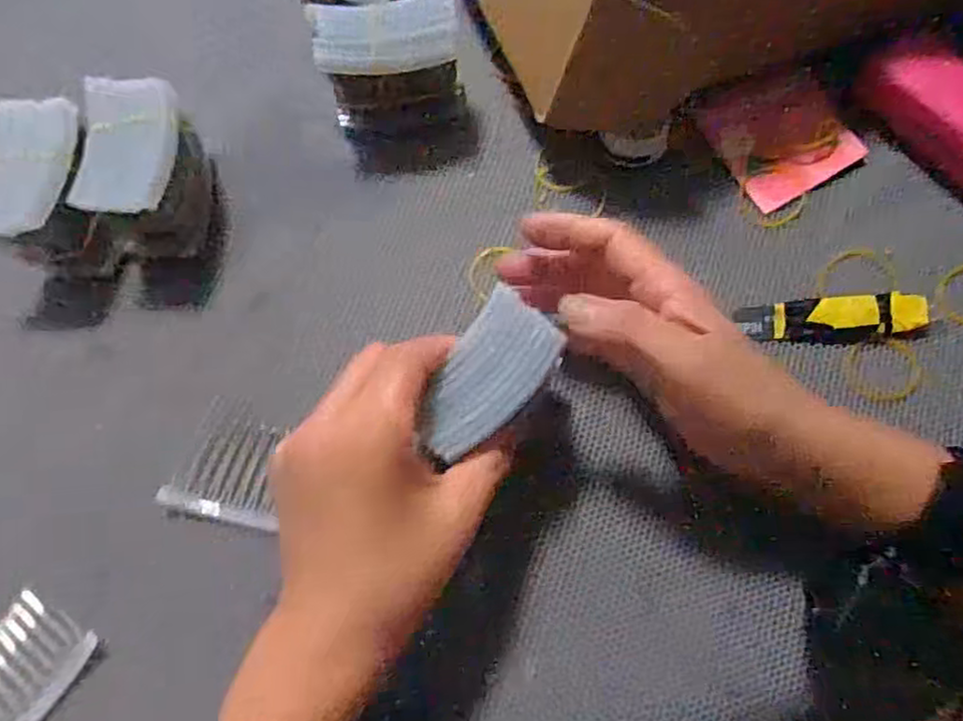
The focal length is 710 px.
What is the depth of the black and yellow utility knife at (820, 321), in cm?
36.2
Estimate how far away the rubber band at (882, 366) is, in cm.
35.5
